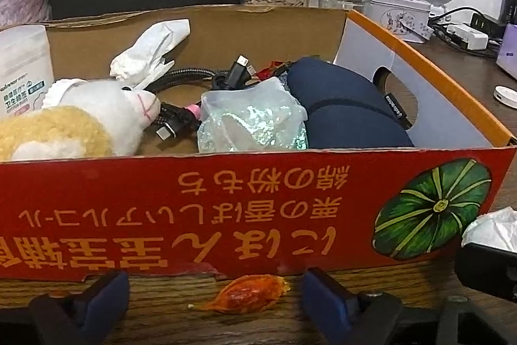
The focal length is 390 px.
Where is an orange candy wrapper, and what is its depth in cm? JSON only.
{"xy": [250, 292], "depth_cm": 15.2}
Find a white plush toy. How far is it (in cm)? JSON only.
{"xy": [85, 119], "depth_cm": 17.7}
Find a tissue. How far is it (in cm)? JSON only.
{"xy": [503, 229], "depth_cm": 13.0}
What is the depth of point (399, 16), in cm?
47.5
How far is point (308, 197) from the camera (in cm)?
13.7
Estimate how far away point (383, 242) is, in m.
0.158
